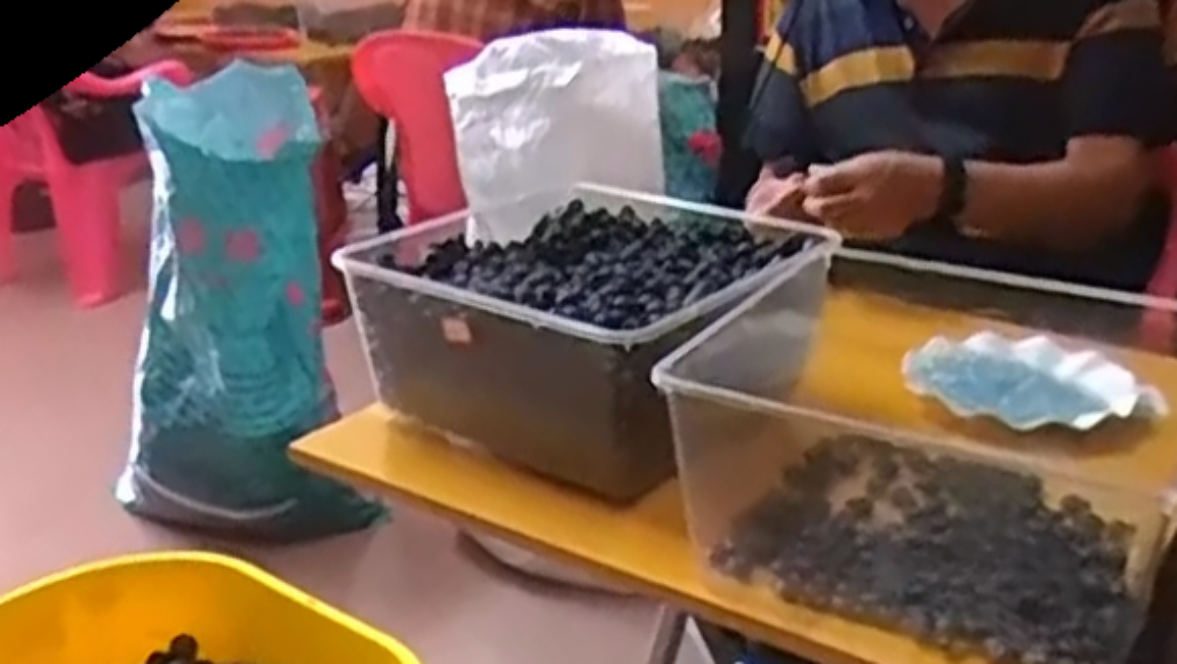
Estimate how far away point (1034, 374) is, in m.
1.039
